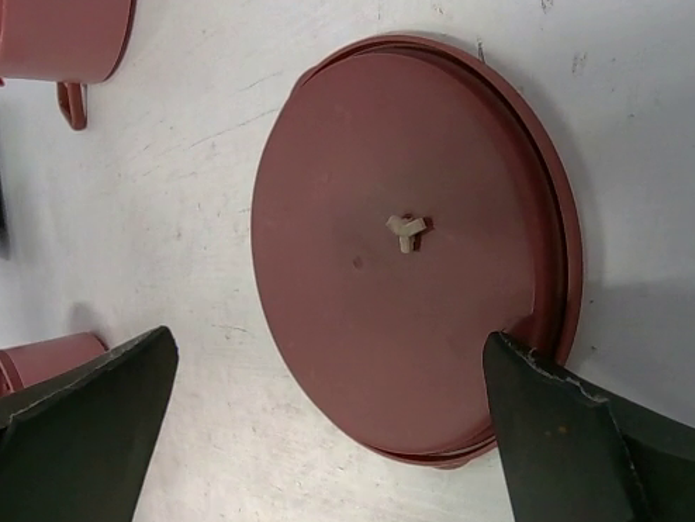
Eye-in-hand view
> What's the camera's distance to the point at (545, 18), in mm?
Roughly 141 mm
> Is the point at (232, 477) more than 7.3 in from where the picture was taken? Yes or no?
Yes
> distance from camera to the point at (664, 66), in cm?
Roughly 12.2 cm
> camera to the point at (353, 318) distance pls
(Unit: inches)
Roughly 7.6 in
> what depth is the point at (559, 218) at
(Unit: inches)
Roughly 5.4 in
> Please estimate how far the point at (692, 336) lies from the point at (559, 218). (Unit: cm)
Roughly 4.1 cm
